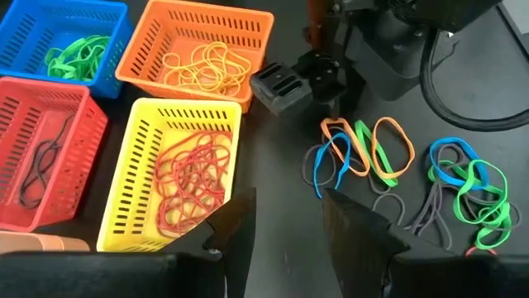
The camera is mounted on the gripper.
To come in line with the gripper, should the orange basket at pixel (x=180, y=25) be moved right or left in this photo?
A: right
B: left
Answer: A: right
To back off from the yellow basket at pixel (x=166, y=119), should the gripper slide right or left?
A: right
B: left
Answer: A: right
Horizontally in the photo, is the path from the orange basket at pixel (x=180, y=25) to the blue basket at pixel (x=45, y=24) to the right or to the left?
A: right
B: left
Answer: B: left
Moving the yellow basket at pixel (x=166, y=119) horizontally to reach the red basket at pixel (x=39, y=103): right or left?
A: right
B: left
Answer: B: left
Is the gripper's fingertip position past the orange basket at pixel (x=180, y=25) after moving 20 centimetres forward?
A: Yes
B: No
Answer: B: No
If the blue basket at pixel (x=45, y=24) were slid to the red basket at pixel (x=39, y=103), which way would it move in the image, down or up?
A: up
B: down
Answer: B: down
